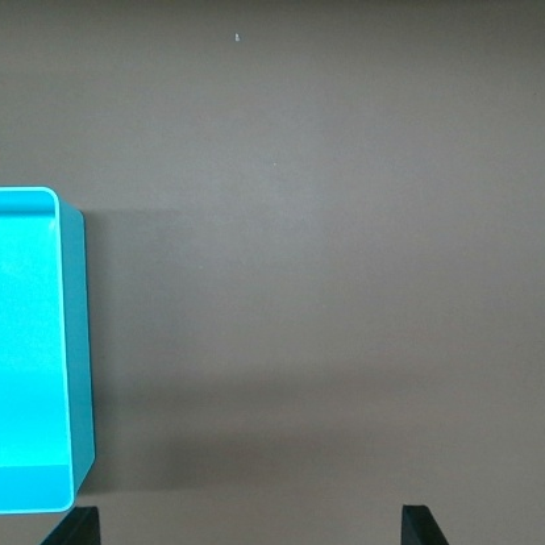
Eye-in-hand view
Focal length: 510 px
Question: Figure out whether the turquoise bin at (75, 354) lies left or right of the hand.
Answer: left

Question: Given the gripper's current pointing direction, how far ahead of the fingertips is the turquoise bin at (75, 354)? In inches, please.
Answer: 14.6in

